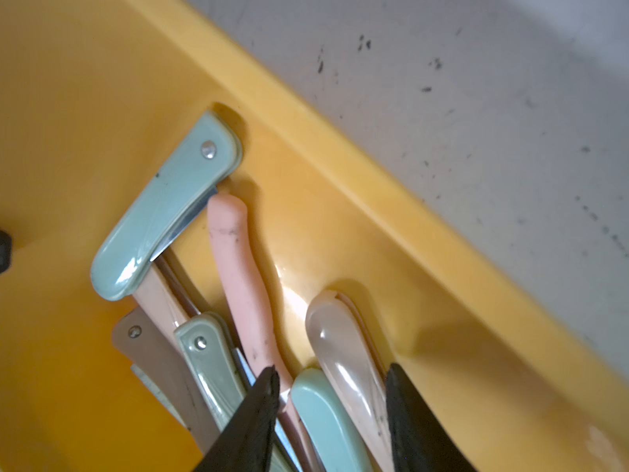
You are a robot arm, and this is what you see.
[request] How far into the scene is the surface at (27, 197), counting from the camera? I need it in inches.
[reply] Depth: 3.8 inches.
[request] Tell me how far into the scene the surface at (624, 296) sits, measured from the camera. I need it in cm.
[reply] 7.7 centimeters.
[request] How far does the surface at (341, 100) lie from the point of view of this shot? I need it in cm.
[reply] Roughly 9.8 centimeters from the viewpoint.
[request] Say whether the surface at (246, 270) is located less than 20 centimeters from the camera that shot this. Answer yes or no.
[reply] Yes.
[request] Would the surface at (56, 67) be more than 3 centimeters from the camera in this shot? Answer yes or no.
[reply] Yes.
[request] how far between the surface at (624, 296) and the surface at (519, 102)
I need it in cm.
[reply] It comes to 6.5 centimeters.
